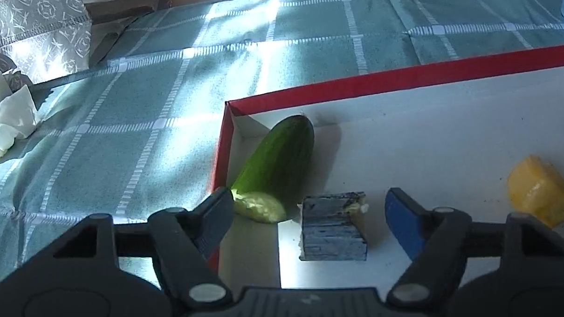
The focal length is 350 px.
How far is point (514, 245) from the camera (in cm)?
7.2
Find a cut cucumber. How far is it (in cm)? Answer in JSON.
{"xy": [270, 180], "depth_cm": 18.3}
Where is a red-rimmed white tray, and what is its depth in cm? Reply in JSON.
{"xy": [446, 131], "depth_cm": 22.9}
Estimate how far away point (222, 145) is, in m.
0.21
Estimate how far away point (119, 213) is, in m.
0.21
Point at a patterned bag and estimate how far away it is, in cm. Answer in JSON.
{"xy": [55, 31], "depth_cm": 35.6}
